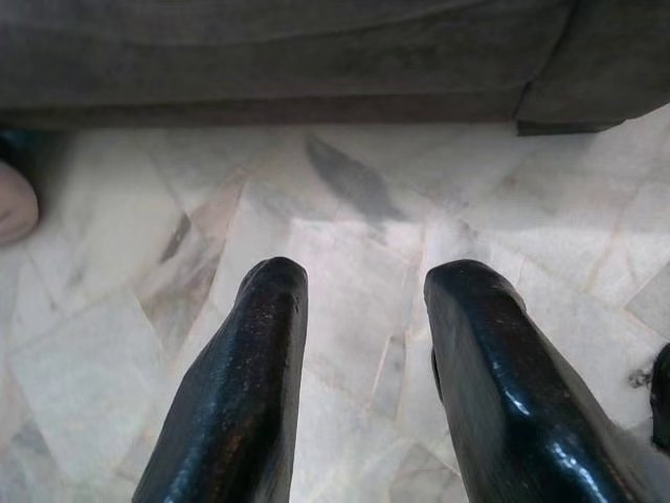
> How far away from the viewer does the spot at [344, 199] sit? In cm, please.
70.7 centimeters
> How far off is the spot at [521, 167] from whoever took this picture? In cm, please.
64.8 centimeters
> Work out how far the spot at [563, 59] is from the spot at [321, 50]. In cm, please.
23.4 centimeters
